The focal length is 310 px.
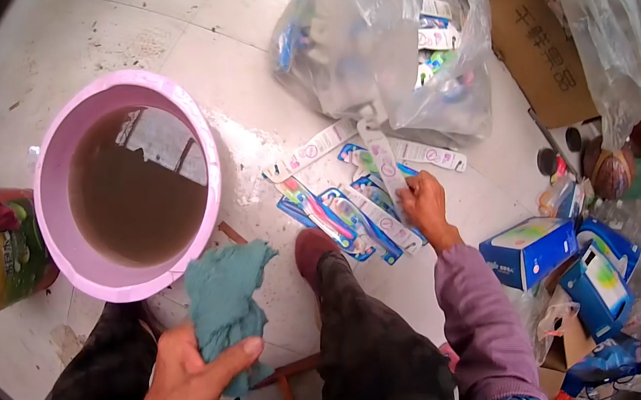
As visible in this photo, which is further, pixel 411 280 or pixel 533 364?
pixel 411 280

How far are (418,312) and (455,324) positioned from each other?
1.216 ft

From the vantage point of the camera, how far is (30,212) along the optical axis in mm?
436

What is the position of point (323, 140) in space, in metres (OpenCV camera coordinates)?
(0.008, -0.126, 0.643)

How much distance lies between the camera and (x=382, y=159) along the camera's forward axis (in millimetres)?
531

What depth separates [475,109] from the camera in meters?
0.566

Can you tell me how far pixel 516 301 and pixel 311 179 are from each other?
2.067ft

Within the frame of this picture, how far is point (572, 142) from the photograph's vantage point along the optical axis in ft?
2.550

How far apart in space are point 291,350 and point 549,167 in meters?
0.928

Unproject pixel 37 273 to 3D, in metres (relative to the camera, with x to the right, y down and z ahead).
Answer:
(-0.601, 0.158, 0.432)

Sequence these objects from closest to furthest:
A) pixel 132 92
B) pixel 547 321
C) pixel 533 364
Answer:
pixel 533 364, pixel 132 92, pixel 547 321

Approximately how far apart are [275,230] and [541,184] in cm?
81.0

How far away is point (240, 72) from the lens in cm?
62.5

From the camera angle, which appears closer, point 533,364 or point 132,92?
point 533,364

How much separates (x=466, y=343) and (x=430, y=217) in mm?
199

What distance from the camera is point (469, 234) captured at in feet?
2.465

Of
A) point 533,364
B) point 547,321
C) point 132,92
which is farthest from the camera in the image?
point 547,321

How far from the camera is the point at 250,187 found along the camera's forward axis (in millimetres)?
626

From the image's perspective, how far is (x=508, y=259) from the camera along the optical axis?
24.26 inches

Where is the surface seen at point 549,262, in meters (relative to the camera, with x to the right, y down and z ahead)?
(0.567, 0.149, 0.590)

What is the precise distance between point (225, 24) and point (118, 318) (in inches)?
26.04

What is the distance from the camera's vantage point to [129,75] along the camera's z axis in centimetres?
42.6
